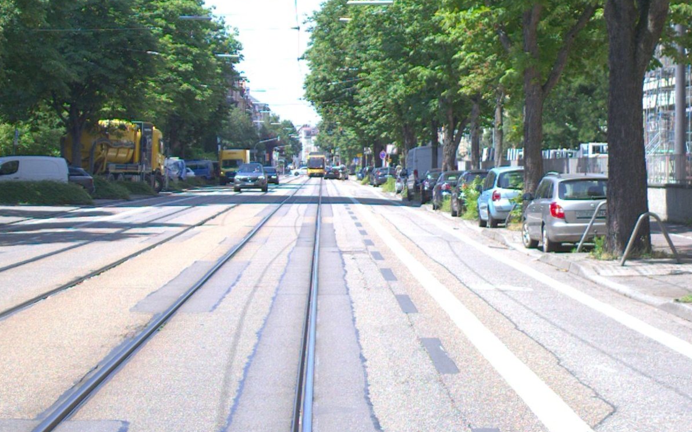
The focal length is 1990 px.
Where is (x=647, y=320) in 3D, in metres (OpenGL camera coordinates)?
(3.11, -1.07, -20.56)

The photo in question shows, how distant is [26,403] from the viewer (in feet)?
40.6

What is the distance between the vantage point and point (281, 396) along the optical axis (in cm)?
1284

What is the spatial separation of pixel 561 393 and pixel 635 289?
13207 millimetres

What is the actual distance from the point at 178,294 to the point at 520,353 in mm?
7417

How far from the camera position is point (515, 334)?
18.1m

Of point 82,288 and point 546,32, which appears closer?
point 82,288

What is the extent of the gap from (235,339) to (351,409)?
191 inches

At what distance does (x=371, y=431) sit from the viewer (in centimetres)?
1128

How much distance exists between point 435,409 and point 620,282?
1572 cm

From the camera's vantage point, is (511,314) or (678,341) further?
(511,314)

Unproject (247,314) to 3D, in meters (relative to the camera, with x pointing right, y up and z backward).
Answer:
(-0.99, -0.98, -20.05)

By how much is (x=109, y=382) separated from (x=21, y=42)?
160ft

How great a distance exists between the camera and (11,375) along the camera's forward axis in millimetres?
13857

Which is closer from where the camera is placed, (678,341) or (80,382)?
(80,382)

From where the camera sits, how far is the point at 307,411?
12.2 m

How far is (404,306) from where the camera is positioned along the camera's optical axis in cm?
2109

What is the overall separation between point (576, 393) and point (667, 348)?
4.04m

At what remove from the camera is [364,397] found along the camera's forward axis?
1286 cm

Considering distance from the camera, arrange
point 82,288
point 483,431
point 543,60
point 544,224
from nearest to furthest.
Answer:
1. point 483,431
2. point 82,288
3. point 544,224
4. point 543,60

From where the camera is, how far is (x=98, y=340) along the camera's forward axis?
1681cm

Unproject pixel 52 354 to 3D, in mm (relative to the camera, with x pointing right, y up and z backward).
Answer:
(-2291, -1072, -15583)

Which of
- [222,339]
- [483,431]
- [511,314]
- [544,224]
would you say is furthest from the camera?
[544,224]
